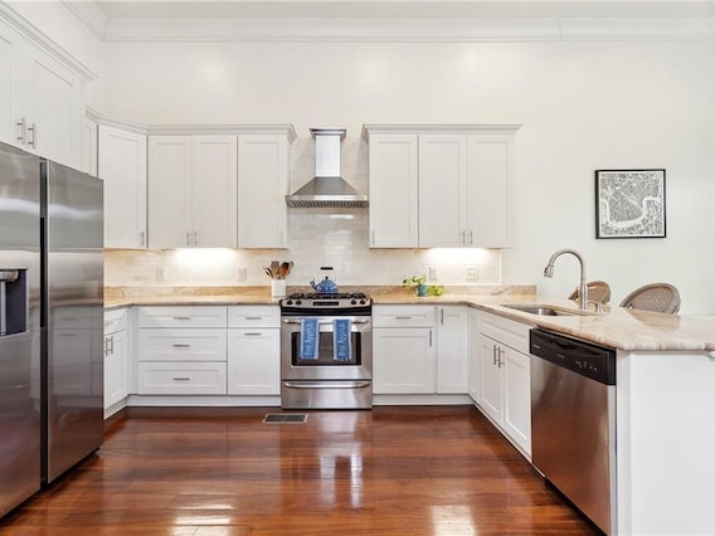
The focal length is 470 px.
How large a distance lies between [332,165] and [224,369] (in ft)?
6.86

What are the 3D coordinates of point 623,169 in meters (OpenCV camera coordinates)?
(2.60, -0.96, 4.58)

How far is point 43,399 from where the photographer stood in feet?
7.65

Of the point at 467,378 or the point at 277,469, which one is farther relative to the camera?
the point at 467,378

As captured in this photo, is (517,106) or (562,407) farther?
(517,106)

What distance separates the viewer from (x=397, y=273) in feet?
15.0

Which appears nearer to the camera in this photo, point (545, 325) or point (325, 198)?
point (545, 325)

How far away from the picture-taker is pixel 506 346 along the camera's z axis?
2978 millimetres

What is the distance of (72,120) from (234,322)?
185 centimetres

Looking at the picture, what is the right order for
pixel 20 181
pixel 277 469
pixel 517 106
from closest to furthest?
pixel 20 181
pixel 277 469
pixel 517 106

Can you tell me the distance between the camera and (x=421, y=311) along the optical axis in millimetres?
3914

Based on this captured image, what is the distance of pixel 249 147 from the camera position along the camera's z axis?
13.7 ft

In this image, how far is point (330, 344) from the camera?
12.7ft

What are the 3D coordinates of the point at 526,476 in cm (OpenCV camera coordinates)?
(94, 115, 259)

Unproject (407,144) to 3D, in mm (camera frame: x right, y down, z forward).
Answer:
(446, -1113, 4186)

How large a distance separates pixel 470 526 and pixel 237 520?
1.06 m

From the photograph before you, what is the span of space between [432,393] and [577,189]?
8.13 feet

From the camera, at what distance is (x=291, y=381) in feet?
12.6

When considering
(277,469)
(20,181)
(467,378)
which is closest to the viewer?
(20,181)

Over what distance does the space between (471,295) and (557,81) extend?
227 centimetres

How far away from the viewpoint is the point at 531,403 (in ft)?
8.34

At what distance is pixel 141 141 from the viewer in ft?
13.4

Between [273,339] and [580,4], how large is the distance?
410 cm
